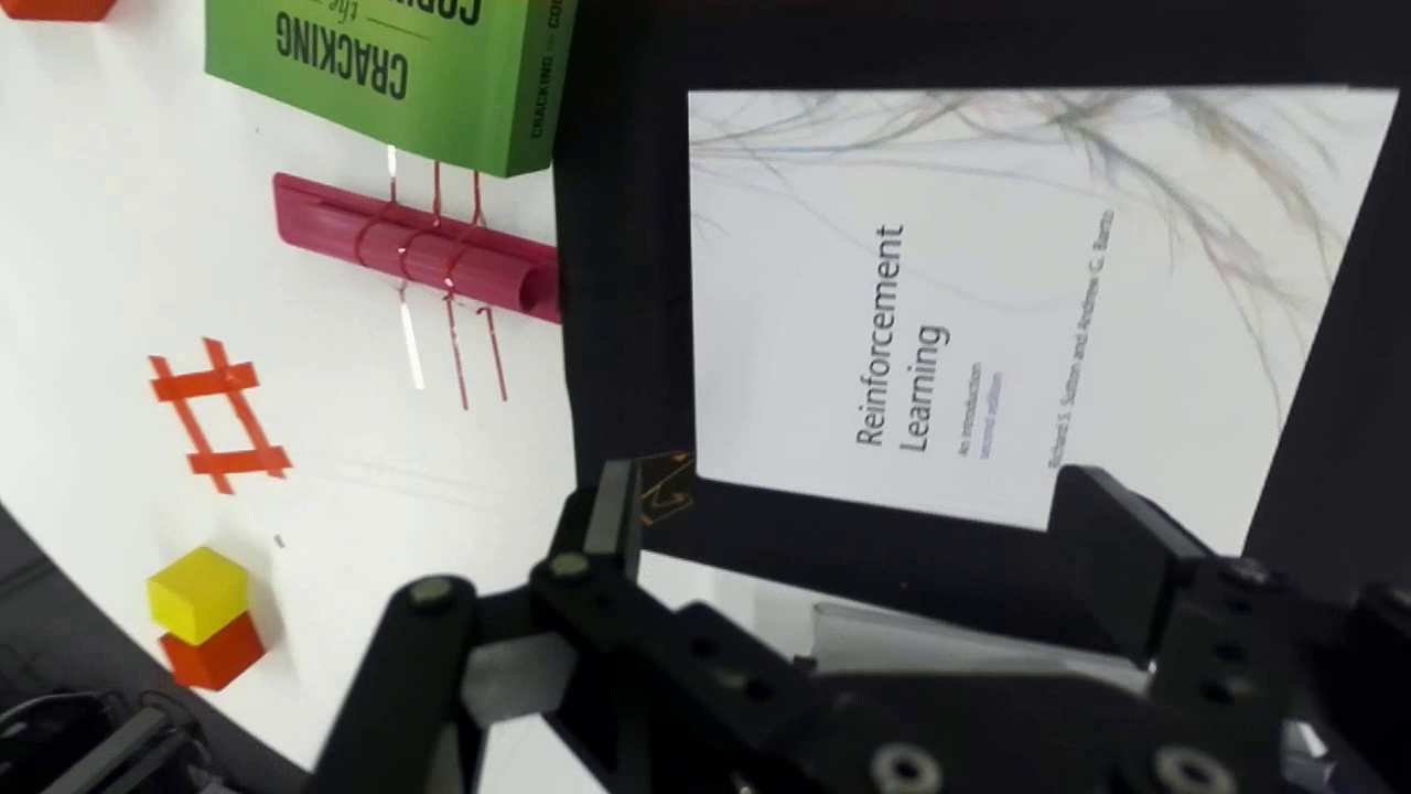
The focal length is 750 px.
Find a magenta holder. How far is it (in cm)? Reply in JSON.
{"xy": [419, 238], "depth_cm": 41.4}
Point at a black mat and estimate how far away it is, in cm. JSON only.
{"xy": [627, 275], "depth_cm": 39.4}
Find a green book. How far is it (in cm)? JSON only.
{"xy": [385, 77], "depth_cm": 33.8}
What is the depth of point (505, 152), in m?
0.341
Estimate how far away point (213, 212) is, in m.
0.486
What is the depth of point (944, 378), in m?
0.360
